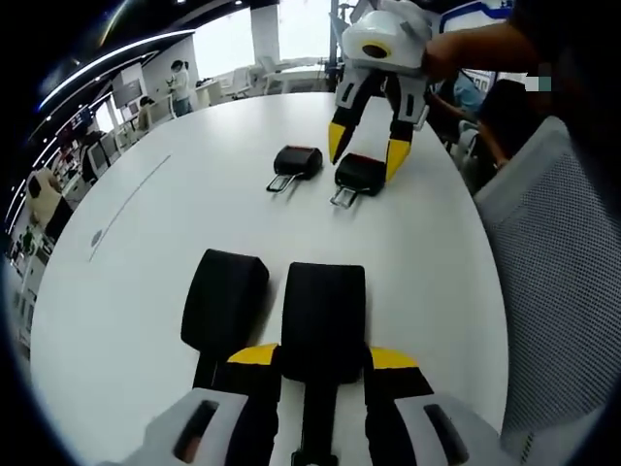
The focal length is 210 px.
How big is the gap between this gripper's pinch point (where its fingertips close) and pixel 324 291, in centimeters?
3.4

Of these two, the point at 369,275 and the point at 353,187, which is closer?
the point at 369,275

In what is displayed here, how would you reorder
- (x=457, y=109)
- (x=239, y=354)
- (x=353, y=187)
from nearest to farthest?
(x=239, y=354), (x=353, y=187), (x=457, y=109)

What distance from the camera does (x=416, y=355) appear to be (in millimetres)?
122

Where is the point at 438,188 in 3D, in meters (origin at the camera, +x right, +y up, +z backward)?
(0.150, 0.077, -0.227)

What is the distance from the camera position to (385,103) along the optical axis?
18.34 inches

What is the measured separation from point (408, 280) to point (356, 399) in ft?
0.330

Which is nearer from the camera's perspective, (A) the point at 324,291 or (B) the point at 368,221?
(A) the point at 324,291

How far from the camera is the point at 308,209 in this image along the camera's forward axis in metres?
0.205

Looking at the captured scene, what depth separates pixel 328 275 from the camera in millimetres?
126

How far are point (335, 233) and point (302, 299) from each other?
83 millimetres

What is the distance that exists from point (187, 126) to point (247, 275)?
0.625 metres

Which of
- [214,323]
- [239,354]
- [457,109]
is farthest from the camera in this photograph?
[457,109]

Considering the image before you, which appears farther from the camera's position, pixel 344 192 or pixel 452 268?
pixel 344 192

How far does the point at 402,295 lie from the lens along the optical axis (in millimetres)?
150

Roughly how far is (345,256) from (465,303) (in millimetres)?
114

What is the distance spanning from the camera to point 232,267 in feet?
0.439

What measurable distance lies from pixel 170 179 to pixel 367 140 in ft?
1.102

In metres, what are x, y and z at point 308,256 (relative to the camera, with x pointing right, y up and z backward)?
(-0.011, -0.006, -0.172)

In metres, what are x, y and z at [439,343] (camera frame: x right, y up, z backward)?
(0.089, -0.071, -0.126)

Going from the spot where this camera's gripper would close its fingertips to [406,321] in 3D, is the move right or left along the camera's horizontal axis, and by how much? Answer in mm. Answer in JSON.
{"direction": "right", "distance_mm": 60}

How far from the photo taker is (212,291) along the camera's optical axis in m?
0.124

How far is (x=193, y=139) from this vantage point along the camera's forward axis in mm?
364

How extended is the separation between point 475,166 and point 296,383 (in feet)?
4.182

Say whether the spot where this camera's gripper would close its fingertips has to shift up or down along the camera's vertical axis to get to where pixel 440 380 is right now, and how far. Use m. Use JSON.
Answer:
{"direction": "down", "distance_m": 0.036}

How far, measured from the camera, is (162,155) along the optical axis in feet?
1.095

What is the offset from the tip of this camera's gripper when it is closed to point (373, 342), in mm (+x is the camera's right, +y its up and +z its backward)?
(33, -7, -15)
